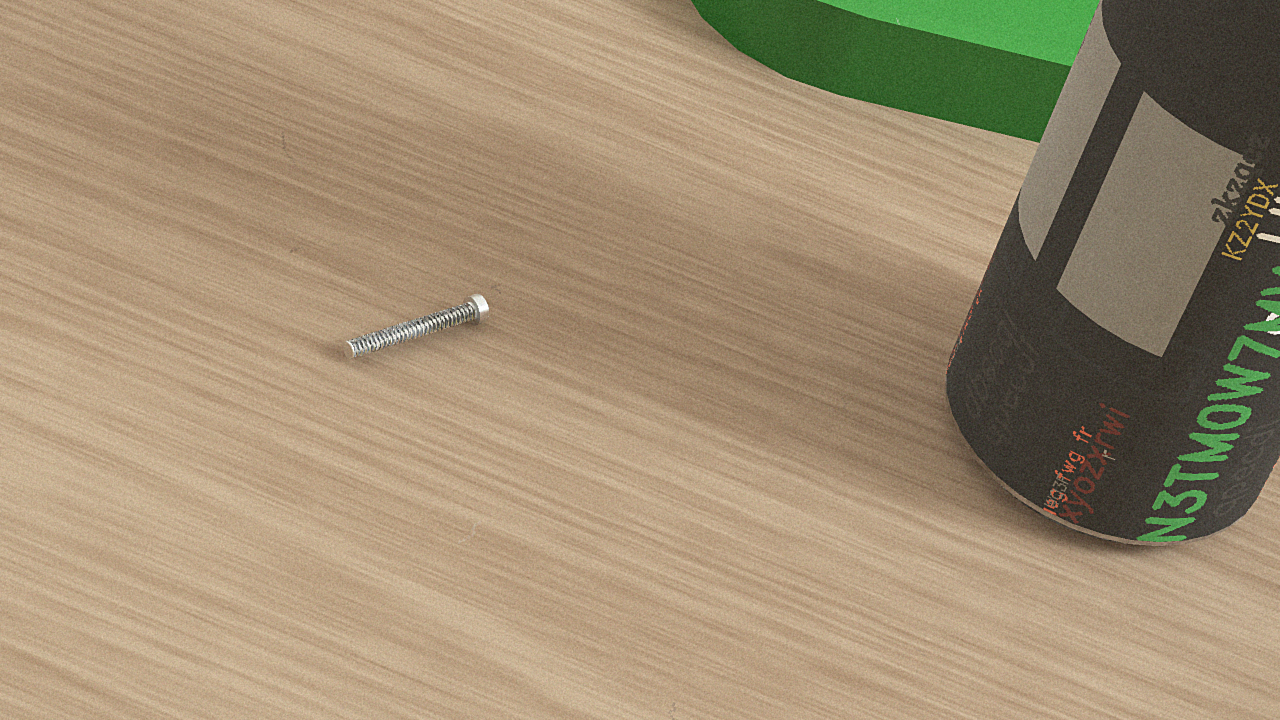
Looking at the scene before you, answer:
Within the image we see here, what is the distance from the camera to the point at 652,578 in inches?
17.63

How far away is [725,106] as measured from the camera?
53.3 cm

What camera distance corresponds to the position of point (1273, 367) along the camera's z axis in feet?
1.470

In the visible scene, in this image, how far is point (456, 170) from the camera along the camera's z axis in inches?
19.82

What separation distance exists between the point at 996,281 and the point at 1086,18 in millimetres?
121

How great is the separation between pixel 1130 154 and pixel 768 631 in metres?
0.085

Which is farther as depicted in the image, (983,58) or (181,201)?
(983,58)

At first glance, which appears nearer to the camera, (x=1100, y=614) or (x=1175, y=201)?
(x=1175, y=201)

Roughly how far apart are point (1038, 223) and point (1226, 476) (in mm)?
49

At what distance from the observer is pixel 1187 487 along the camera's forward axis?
1.520ft

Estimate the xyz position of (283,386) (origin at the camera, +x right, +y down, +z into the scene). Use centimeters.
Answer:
(-5.3, 0.4, 45.8)

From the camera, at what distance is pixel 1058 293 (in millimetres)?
451

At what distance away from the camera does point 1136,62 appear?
42.7cm

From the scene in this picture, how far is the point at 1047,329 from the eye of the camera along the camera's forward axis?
17.93 inches

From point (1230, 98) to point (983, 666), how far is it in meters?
0.092

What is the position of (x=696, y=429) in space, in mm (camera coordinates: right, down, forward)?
(9, 11, 473)

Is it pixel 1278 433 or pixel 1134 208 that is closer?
pixel 1134 208
